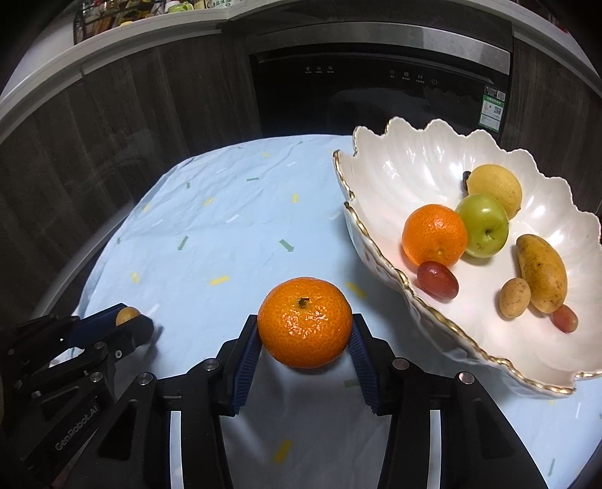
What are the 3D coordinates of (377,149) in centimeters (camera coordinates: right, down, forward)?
(6.5, -9.7, 18.3)

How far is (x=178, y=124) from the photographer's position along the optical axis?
407mm

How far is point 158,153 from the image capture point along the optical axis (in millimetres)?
401

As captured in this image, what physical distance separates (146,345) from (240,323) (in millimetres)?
77

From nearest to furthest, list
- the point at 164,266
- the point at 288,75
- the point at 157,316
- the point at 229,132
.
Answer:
the point at 157,316, the point at 164,266, the point at 288,75, the point at 229,132

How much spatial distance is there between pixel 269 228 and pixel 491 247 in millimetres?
180

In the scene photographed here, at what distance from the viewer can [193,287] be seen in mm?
163

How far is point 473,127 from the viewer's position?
0.974 feet

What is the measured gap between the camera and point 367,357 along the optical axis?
8.3cm

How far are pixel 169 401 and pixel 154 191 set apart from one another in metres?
0.295

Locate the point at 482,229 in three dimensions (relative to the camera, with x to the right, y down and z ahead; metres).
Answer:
(0.123, -0.020, 0.125)

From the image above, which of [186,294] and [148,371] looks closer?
[148,371]

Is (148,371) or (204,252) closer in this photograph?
(148,371)

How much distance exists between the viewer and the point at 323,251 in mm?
177

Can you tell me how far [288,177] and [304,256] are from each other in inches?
4.74

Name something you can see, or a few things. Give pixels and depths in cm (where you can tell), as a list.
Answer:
- mandarin (306, 322): 9.5 cm
- lemon (497, 188): 14.3 cm
- scalloped white bowl (425, 166): 20.5 cm
- speckled yellow mango-like fruit (542, 273)
- green apple (484, 226): 12.4 cm
- desk (196, 233): 20.2 cm

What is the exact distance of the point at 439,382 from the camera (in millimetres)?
69

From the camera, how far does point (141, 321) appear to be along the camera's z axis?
0.119 m
